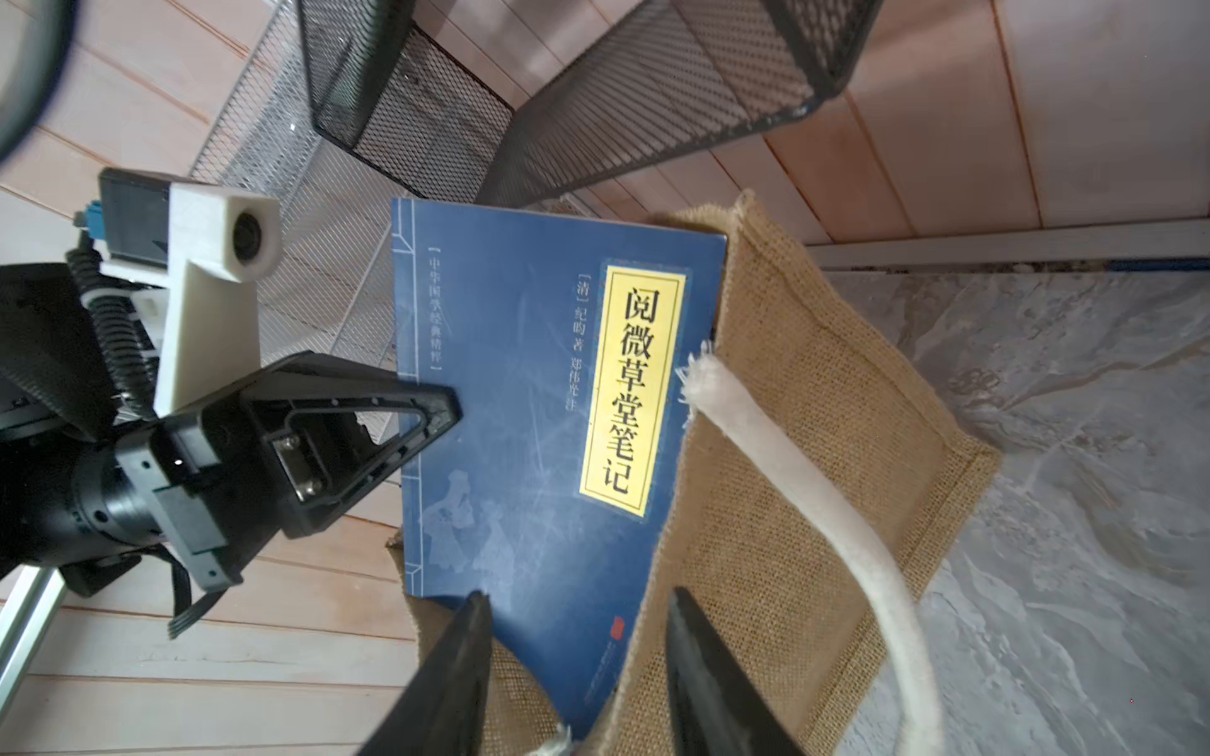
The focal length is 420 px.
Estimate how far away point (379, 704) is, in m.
0.58
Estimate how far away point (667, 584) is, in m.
0.14
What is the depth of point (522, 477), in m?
0.17
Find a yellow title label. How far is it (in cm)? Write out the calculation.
Pixel: (640, 313)
Edges: (615, 506), (646, 270)
Apparent span = sqrt((646 - 615)**2 + (506 - 270)**2) = 238 px
Physical span ~ 8.1 cm
Distance = focal length * physical span / apparent span = 420 * 8.1 / 238 = 14.3 cm
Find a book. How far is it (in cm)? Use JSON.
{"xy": [552, 313], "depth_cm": 14.7}
